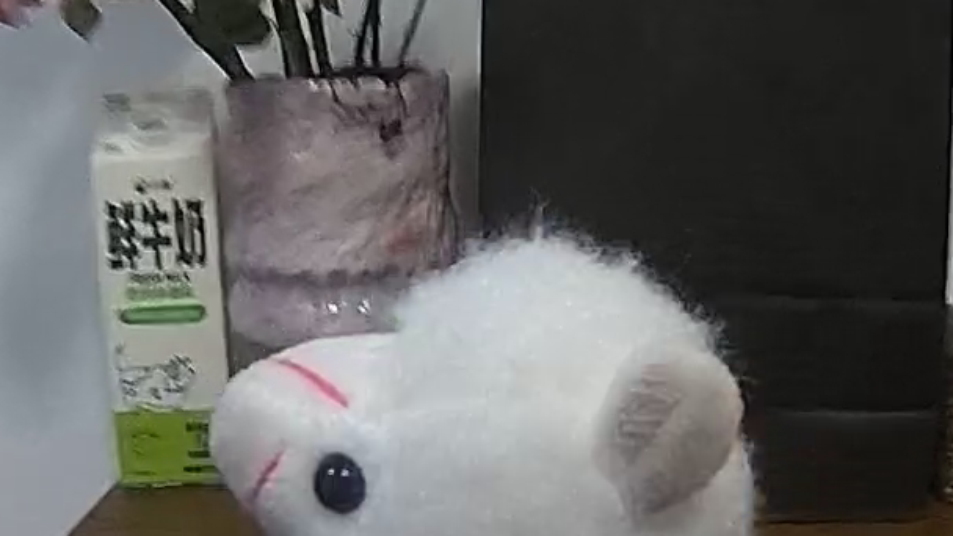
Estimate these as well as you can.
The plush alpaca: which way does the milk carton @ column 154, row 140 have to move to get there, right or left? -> right
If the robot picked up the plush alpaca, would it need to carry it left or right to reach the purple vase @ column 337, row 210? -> left
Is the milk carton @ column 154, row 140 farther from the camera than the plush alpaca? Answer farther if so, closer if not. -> farther
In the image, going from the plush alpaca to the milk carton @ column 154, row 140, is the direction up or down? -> up
